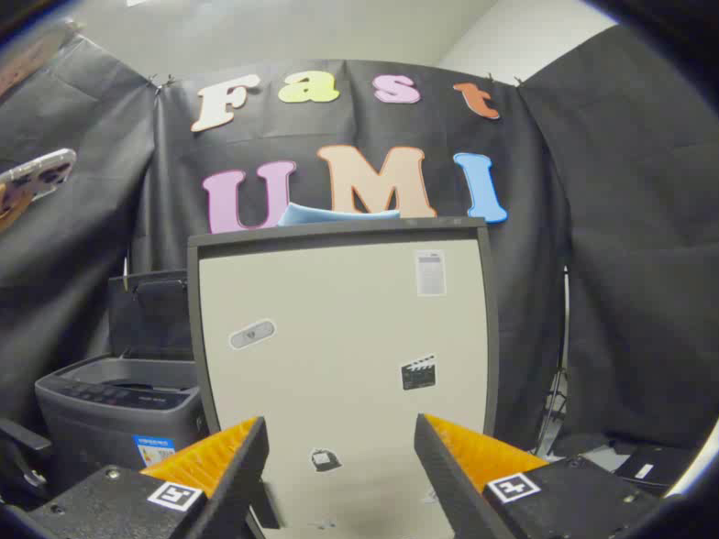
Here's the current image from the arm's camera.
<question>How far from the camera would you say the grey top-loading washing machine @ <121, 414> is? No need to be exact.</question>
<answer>Along the camera's viewing axis, the grey top-loading washing machine @ <121, 414> is 0.25 metres out.</answer>
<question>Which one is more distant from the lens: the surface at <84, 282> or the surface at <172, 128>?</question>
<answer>Between the surface at <84, 282> and the surface at <172, 128>, the more distant from the lens is the surface at <172, 128>.</answer>
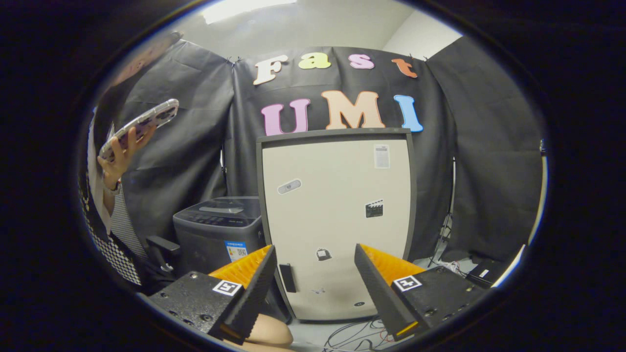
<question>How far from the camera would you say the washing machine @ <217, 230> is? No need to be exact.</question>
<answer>Along the camera's viewing axis, the washing machine @ <217, 230> is 0.35 metres out.</answer>
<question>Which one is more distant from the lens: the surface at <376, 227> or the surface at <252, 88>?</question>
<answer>Between the surface at <376, 227> and the surface at <252, 88>, the more distant from the lens is the surface at <252, 88>.</answer>
